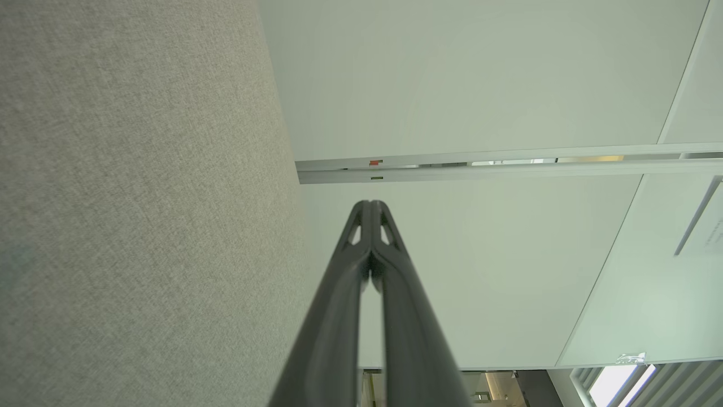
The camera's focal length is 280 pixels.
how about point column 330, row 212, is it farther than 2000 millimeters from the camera Nope
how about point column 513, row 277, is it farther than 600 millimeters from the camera Yep
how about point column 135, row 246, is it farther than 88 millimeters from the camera Yep
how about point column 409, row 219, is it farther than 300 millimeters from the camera Yep
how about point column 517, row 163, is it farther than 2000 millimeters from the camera Nope
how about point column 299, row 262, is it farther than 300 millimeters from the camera Yep
